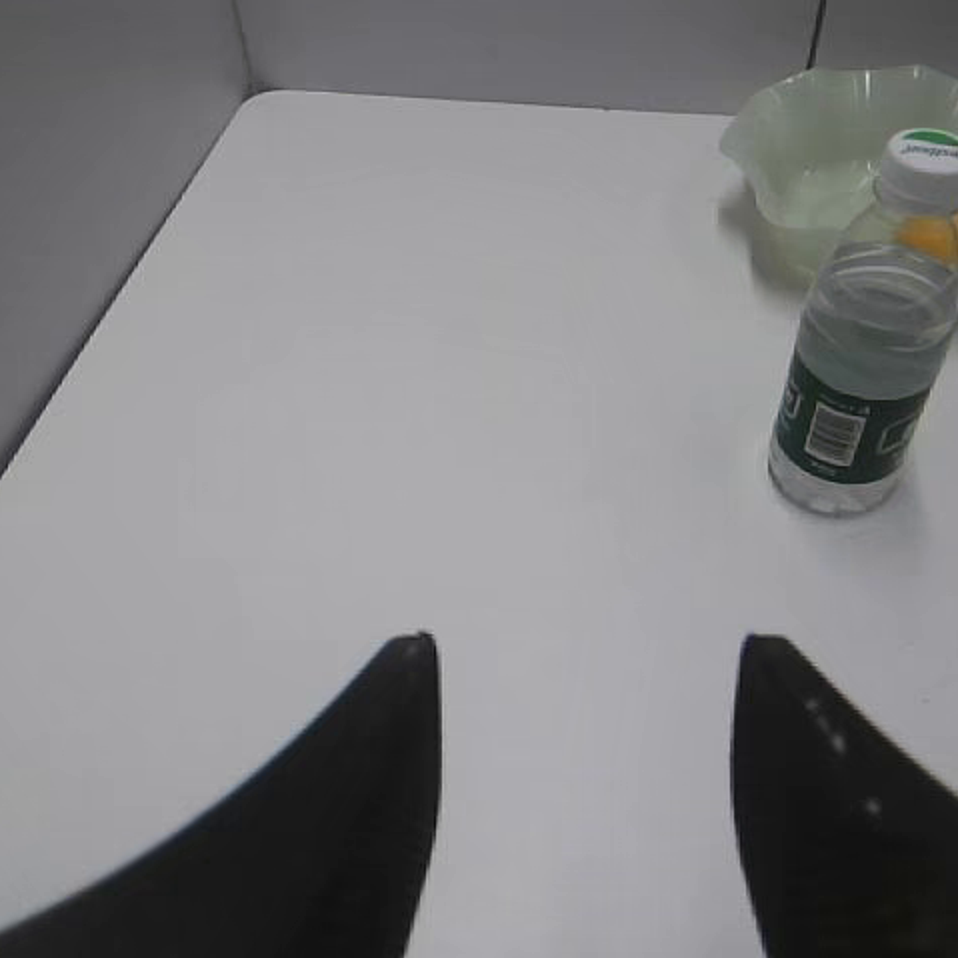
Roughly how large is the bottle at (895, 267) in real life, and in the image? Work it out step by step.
Physical size ≈ 17.3 cm
Edges: (814, 511), (941, 130)
Size in the image = sqrt((941 - 814)^2 + (511 - 130)^2) = 402 px
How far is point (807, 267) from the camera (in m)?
0.56
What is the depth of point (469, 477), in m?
0.47
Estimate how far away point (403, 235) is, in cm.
59.7
